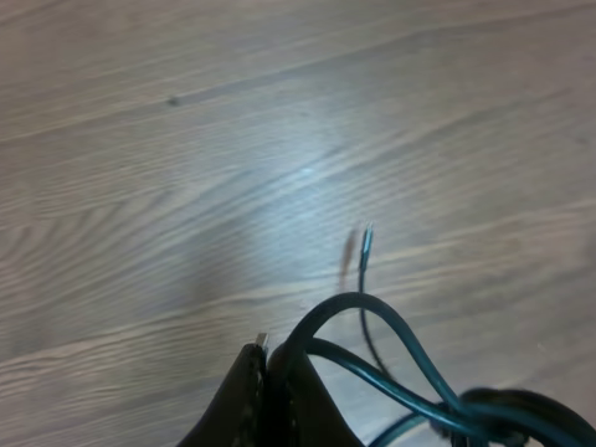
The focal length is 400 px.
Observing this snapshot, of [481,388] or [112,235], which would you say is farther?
[481,388]

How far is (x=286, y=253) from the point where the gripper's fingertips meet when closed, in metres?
0.319

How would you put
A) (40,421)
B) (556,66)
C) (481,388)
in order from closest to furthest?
(40,421) < (481,388) < (556,66)

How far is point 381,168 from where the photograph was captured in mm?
430

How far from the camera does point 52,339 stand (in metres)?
0.385

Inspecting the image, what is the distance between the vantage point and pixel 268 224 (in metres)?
0.414

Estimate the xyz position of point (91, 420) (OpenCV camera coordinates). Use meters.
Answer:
(-0.202, 0.193, 0.383)

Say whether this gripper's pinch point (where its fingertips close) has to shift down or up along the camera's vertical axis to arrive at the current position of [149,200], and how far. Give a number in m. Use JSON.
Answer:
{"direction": "up", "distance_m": 0.057}

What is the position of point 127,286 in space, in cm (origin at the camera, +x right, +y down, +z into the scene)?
(-17.0, 6.3, 39.5)

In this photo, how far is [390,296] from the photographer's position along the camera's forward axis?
1.386 ft

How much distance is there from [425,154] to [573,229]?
182mm

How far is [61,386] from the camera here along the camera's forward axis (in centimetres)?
38.3

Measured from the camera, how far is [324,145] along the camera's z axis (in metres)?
0.426

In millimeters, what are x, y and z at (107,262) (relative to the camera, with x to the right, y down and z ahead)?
(-191, 39, 395)

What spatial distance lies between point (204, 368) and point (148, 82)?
11.69 inches

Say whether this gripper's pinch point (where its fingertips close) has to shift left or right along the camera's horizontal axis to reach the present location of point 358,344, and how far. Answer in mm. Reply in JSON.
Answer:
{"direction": "right", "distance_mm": 66}

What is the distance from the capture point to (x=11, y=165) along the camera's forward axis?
39.1cm

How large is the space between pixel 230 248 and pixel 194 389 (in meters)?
0.143

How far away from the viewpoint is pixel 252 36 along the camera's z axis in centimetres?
42.6

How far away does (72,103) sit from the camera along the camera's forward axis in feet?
1.318

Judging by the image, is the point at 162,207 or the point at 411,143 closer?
the point at 162,207

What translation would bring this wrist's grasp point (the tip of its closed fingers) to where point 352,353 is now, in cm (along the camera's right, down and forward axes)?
(5.9, 9.7, 31.4)

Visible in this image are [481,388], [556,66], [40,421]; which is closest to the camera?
[40,421]

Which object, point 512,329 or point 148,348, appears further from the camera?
point 512,329

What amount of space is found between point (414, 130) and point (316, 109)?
107mm

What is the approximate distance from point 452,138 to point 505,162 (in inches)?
2.53

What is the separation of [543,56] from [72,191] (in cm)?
52.7
